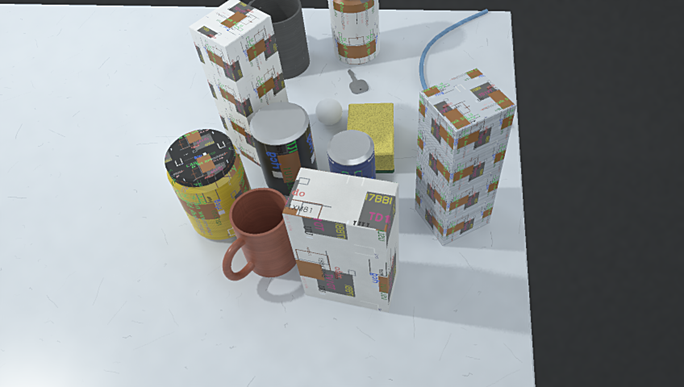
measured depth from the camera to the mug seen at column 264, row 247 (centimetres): 62.0
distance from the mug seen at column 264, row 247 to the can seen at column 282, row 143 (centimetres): 12.8
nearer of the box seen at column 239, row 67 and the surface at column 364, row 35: box seen at column 239, row 67
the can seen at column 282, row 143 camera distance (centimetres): 66.3
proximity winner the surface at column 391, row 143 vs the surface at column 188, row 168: surface at column 188, row 168
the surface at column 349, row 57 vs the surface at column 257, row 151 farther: surface at column 349, row 57
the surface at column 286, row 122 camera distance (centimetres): 67.8
